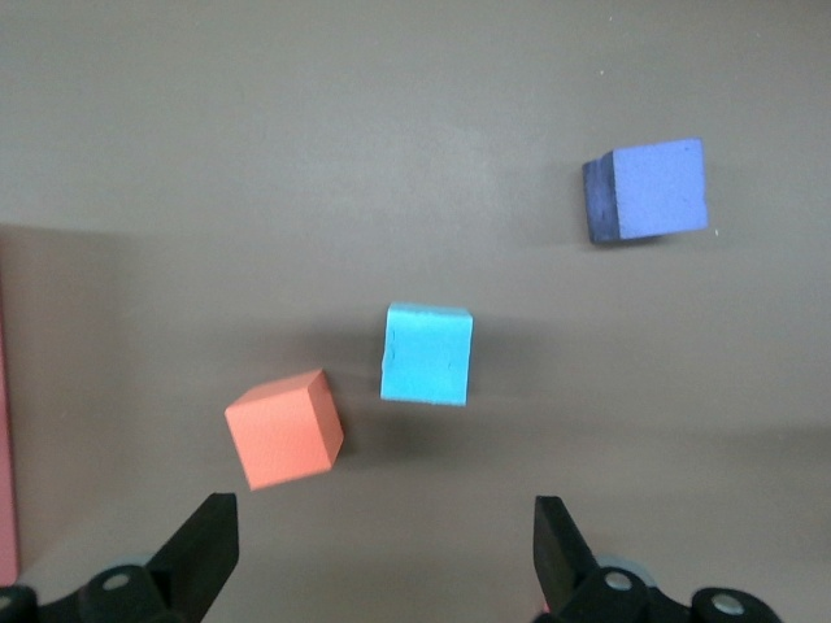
<question>After a 180-degree roll of the camera about its lens axis, is the orange block at (283, 425) pictured to the left or right of the blue block at (425, 364)?</question>
<answer>right</answer>
<question>Which side should I shove the orange block at (283, 425) from, left or right, so it slides out of the frame across the more distant side edge?</question>
<answer>left</answer>
